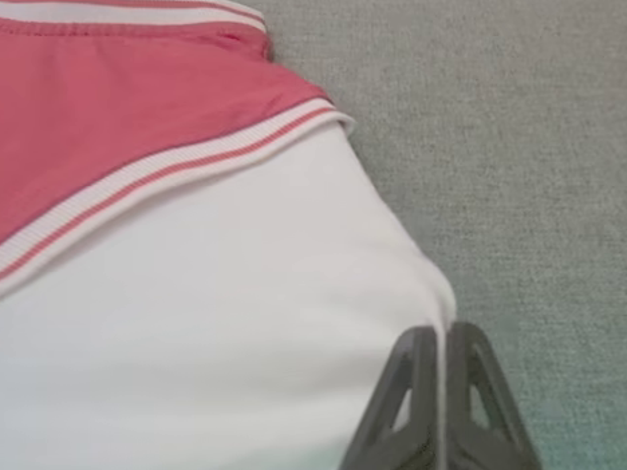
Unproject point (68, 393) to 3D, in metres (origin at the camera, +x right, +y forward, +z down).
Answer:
(-0.046, 0.133, 0.030)

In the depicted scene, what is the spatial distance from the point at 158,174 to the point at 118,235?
0.067ft

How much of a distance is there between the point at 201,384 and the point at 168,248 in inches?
1.64

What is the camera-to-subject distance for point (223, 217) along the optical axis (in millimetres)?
164

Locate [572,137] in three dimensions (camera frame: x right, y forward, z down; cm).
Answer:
(7.5, 18.5, -2.9)

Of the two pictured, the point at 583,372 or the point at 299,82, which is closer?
the point at 583,372

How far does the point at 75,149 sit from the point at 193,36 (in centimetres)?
6.1

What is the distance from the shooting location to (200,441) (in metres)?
0.12

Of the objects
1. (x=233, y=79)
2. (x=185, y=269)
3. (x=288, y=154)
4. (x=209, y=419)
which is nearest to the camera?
(x=209, y=419)

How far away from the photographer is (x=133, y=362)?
0.14 m

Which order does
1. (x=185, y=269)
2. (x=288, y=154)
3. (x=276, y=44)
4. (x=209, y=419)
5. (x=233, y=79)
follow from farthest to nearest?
(x=276, y=44)
(x=233, y=79)
(x=288, y=154)
(x=185, y=269)
(x=209, y=419)

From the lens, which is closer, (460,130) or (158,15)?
(460,130)

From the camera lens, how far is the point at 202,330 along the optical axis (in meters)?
0.14

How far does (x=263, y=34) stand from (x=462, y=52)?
0.07 metres

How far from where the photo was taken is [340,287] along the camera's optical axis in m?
0.14

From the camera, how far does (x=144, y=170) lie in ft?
0.58

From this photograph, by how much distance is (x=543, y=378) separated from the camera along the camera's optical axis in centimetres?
13.0

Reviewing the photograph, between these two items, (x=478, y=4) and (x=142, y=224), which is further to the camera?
(x=478, y=4)

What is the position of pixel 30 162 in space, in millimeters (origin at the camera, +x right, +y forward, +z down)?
(-72, 187, -18)

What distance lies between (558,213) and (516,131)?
3.6 cm

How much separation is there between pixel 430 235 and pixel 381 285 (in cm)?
3.6

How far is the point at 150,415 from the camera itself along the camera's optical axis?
0.410 ft

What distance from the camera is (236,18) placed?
0.750 ft
